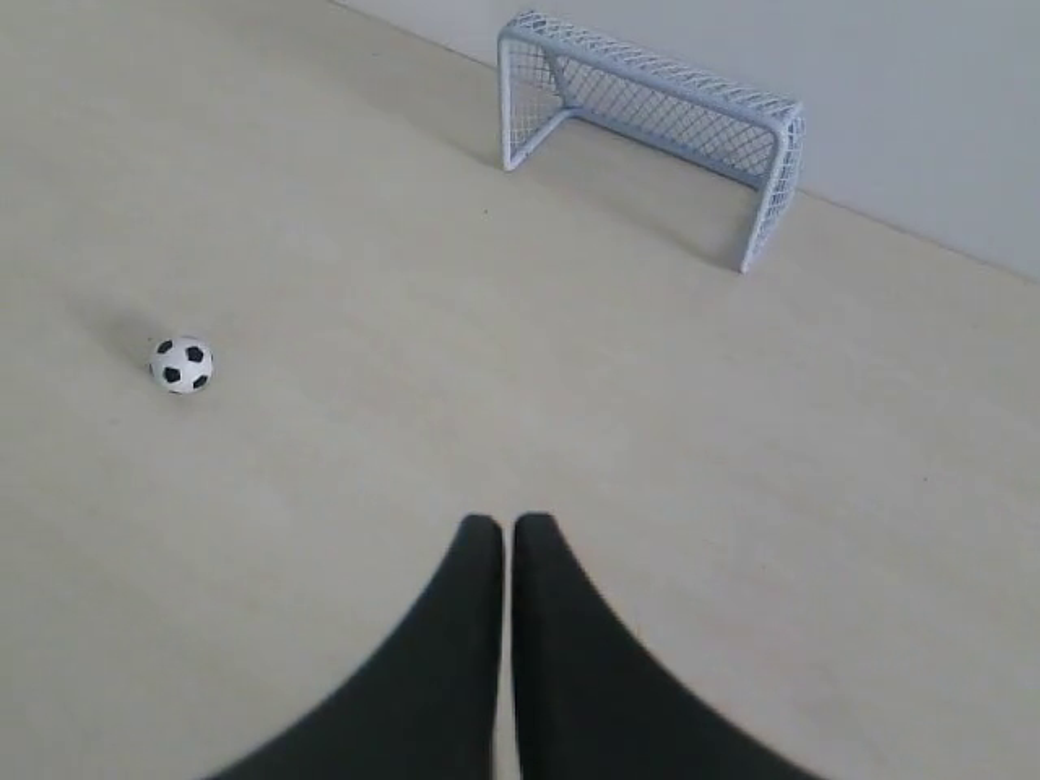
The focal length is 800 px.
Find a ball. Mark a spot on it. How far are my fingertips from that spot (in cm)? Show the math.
Where the fingertips would meet: pixel (513, 568), depth ≈ 12.0 cm
Ball: pixel (182, 361), depth ≈ 47.7 cm
Ahead = object depth - fingertip depth = 47.7 - 12.0 = 35.7 cm
Right of the fingertips ≈ -19.8 cm
Down from the fingertips ≈ -2.8 cm
Total distance = √(ahead² + right² + down²) = √(35.7² + (-19.8)² + (-2.8)²) = 40.9 cm
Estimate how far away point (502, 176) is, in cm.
61.8
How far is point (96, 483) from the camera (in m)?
0.463
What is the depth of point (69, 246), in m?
0.575
